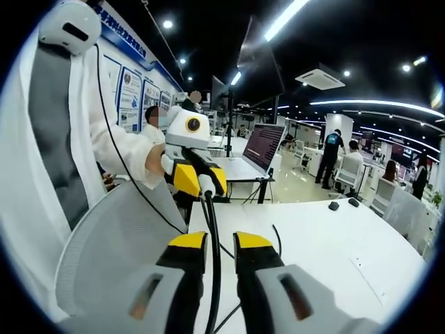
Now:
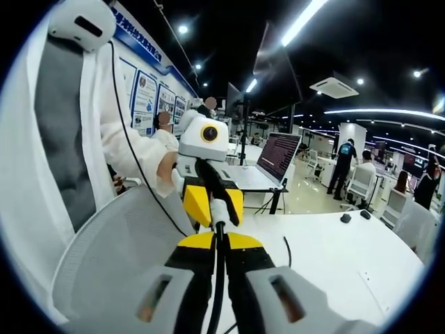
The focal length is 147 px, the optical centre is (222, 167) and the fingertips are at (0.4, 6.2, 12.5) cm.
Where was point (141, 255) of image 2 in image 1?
[133, 249]
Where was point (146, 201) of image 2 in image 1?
[135, 196]
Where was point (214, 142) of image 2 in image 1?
[197, 132]
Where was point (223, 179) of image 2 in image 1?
[207, 162]
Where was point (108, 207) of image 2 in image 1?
[100, 203]
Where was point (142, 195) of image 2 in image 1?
[131, 191]
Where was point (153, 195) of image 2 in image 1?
[140, 192]
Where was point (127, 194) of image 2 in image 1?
[117, 190]
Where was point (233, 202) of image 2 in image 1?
[217, 177]
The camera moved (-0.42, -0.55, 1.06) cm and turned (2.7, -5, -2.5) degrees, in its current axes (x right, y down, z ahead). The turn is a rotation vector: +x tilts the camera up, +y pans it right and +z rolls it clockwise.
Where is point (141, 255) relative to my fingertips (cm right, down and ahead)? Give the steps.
In image 1: (133, 249)
Lens distortion: too large to triangulate
Depth by eye ≈ 23.4 cm
Right of the camera ≈ -16.9 cm
Down from the camera ≈ 18.3 cm
Offset = (right, down, depth) − fingertips = (-16.9, 18.3, 23.4) − (0.4, 6.2, 12.5) = (-17.3, 12.1, 10.9) cm
Would the fingertips close on that exact spot? no
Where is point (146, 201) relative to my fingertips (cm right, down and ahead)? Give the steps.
In image 1: (135, 196)
Lens distortion: too large to triangulate
Depth by eye ≈ 30.6 cm
Right of the camera ≈ -17.8 cm
Down from the camera ≈ 7.9 cm
Offset = (right, down, depth) − fingertips = (-17.8, 7.9, 30.6) − (0.4, 6.2, 12.5) = (-18.2, 1.7, 18.1) cm
Would the fingertips close on that exact spot? no
